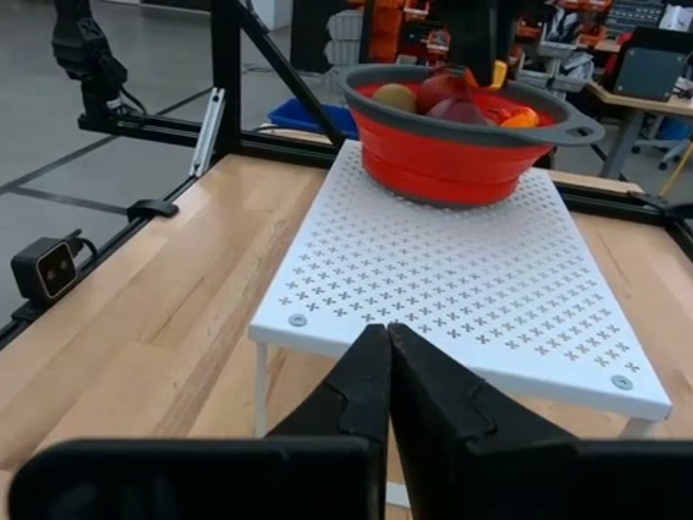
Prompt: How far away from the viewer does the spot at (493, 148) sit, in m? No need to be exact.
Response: About 0.32 metres from the camera.

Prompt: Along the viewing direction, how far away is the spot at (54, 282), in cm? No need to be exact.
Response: Depth: 43 centimetres.

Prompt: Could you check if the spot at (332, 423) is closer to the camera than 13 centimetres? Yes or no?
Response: Yes

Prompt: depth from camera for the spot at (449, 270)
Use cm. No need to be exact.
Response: That's 31 centimetres.

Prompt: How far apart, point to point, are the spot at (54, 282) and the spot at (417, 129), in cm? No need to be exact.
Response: Close to 36 centimetres.

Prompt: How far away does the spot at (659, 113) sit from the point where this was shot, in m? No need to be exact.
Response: It's roughly 2.20 metres from the lens.

